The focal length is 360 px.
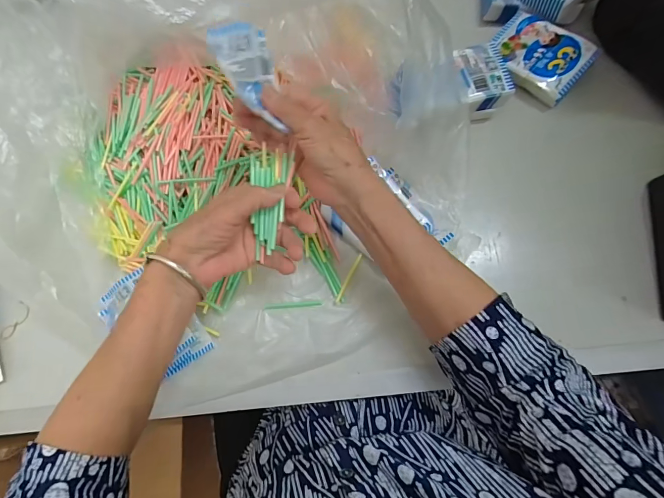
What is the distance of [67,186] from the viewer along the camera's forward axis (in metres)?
0.378

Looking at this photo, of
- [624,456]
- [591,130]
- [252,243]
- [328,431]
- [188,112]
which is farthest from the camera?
[591,130]

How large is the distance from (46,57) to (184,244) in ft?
0.959

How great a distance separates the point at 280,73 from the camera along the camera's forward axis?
0.359 metres

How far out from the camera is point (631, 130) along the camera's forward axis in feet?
1.507

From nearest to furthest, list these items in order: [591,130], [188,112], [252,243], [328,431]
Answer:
1. [252,243]
2. [328,431]
3. [188,112]
4. [591,130]

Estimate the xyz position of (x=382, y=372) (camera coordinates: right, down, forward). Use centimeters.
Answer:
(5.1, 12.8, 38.2)

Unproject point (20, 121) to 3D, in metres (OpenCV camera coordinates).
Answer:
(-0.337, -0.138, 0.357)

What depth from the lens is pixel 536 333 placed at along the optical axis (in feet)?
0.957

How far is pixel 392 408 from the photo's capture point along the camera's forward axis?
39.7 cm

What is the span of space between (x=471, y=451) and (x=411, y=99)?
0.315 metres

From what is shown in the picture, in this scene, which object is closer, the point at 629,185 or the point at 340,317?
the point at 340,317

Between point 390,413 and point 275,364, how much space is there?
5.18 inches

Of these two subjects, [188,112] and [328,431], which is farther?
[188,112]

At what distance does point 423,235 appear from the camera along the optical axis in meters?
0.297

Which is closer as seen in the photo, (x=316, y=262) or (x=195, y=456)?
(x=316, y=262)

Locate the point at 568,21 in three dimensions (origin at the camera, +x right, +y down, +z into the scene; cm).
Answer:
(28.7, -28.0, 45.7)

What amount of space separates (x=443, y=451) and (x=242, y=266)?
0.740 ft

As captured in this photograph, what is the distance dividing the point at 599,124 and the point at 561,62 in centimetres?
11.2

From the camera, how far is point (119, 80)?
0.419 m

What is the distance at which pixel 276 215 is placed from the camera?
1.053 feet

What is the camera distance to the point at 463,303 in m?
0.290

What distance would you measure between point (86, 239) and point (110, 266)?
40mm
